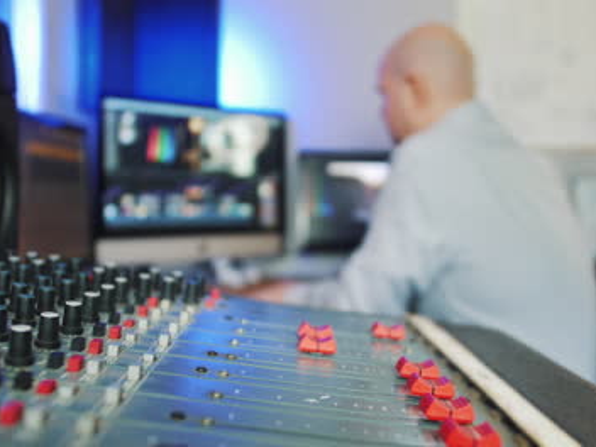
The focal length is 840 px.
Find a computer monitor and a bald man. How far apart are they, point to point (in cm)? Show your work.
Computer monitor: pixel (188, 182), depth ≈ 259.8 cm
Bald man: pixel (468, 217), depth ≈ 200.7 cm
Offset across the image ≈ 75.0 cm
Depth offset = 259.8 - 200.7 = 59.1 cm
Straight-line distance = √(offset across the image² + depth offset²) = √(75.0² + 59.1²) = 95.5 cm
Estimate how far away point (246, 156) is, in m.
2.750
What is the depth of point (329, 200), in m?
2.995
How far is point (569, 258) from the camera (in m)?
2.019
